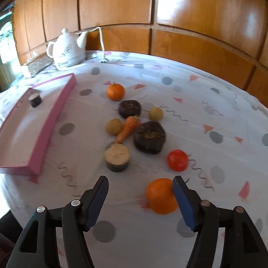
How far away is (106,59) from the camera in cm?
39.8

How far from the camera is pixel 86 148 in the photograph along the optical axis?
0.602ft

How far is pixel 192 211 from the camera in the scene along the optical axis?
0.204 ft

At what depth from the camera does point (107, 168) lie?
16.5 centimetres

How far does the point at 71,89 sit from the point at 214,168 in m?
0.366

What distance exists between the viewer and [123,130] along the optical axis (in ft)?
0.637

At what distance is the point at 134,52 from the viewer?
0.445 metres

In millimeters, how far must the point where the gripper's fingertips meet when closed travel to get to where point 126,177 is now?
37

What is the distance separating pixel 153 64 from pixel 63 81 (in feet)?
0.963

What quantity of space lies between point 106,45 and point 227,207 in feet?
2.165

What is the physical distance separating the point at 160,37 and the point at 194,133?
379 mm

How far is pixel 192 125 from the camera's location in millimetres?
224

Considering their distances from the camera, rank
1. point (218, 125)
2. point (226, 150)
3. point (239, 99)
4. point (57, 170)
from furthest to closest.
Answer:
point (239, 99) → point (218, 125) → point (226, 150) → point (57, 170)

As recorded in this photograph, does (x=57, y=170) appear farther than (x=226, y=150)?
No

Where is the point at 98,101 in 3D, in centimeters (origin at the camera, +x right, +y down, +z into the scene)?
(-7.7, -7.2, 26.3)

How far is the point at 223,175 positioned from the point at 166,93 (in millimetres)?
221

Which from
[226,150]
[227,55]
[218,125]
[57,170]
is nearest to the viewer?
[57,170]

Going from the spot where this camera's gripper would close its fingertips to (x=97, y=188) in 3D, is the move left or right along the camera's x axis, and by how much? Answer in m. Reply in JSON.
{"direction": "left", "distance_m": 0.036}

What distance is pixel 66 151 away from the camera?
0.178 m

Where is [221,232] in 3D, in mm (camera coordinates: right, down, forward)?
(115, 128, 98)

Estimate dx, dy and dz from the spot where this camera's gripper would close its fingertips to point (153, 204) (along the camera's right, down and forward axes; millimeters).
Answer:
(13, 26, -11)

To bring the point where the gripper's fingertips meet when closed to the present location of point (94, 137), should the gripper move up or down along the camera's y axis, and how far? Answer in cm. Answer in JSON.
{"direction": "up", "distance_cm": 4.1}

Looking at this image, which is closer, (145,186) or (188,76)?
(145,186)

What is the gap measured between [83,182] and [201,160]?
177mm

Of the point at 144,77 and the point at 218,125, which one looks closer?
the point at 218,125

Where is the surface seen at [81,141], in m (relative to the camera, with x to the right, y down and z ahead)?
(-0.084, 0.011, 0.193)

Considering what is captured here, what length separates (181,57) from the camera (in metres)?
0.378
